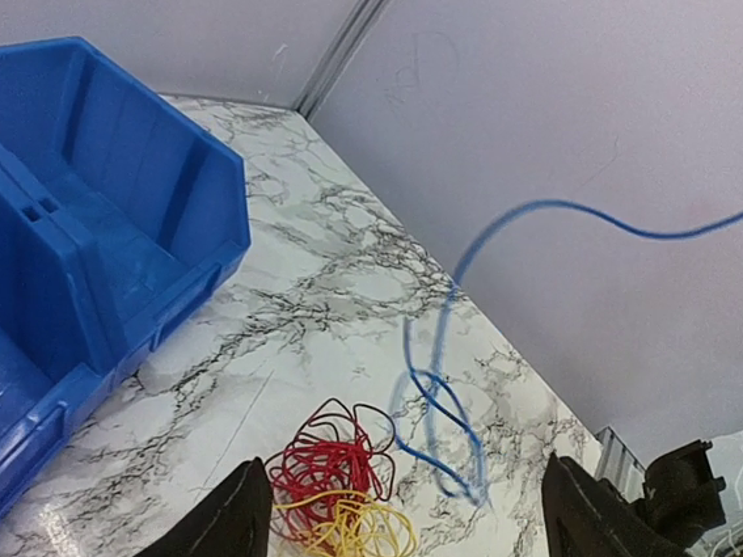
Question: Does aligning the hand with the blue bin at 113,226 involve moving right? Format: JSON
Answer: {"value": false}

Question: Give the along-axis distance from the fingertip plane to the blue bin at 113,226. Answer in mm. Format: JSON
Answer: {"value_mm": 231}

